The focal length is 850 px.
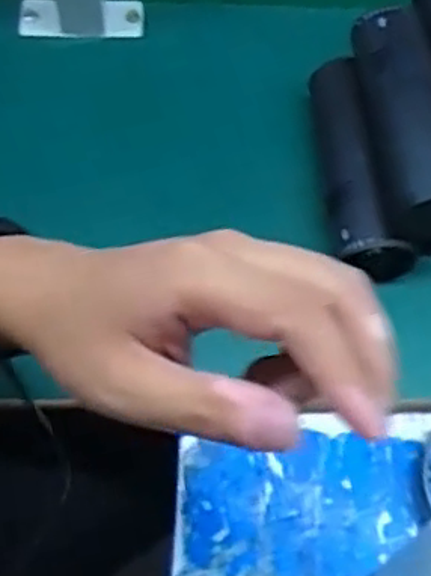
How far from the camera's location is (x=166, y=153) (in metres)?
0.65

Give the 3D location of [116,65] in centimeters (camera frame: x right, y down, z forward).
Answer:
(-7.9, -17.8, 66.6)

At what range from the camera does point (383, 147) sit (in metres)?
0.56

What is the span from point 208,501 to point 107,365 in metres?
0.26

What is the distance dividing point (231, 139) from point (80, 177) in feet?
0.39

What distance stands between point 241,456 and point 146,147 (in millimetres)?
243

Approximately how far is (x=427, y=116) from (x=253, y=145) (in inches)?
5.65

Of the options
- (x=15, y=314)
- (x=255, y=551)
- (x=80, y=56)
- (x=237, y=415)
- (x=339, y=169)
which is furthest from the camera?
(x=80, y=56)

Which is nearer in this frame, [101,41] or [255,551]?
[255,551]

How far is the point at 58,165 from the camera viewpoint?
634 mm

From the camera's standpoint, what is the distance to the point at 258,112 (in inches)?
25.29

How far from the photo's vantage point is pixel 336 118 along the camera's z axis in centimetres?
60.1

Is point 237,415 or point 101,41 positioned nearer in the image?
point 237,415

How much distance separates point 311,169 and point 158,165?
0.12m

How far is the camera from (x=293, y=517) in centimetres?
54.4

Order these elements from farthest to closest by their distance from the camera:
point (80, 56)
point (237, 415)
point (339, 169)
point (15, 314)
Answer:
point (80, 56) → point (339, 169) → point (15, 314) → point (237, 415)

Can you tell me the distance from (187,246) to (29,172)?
14.14 inches

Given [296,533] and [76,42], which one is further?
[76,42]

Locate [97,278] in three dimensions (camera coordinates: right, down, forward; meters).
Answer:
(-0.045, -0.004, 0.328)

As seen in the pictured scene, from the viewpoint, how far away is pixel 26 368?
1.751 feet

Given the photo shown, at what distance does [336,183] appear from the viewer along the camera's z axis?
23.36 inches

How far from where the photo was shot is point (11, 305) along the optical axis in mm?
343

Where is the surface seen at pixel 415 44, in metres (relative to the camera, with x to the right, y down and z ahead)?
(0.136, -0.166, 0.560)
